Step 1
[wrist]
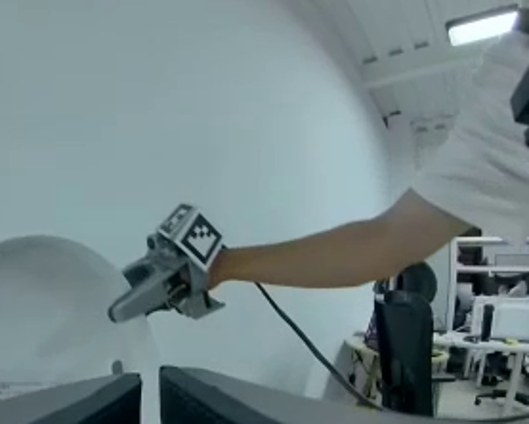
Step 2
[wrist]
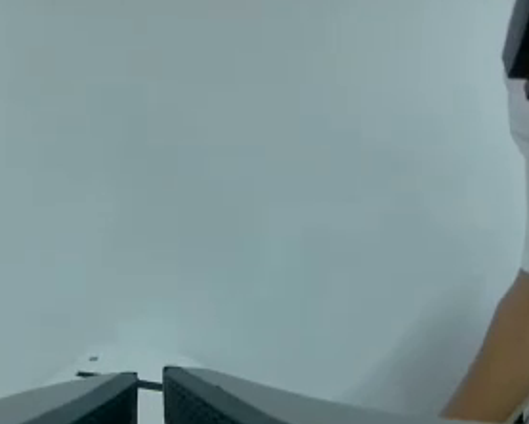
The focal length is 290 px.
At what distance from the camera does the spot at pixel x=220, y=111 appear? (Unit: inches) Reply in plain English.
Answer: Its depth is about 31.5 in.
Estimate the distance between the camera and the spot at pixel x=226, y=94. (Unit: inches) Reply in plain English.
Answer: Estimated at 31.7 in.
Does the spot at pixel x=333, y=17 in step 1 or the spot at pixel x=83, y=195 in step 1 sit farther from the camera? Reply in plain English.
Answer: It's the spot at pixel x=333, y=17 in step 1.
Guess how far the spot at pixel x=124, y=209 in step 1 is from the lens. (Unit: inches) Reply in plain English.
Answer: Looks like 21.7 in.
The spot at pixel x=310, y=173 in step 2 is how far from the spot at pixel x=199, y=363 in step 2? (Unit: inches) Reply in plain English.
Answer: Estimated: 24.8 in.
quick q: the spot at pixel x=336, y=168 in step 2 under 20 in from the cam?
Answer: No
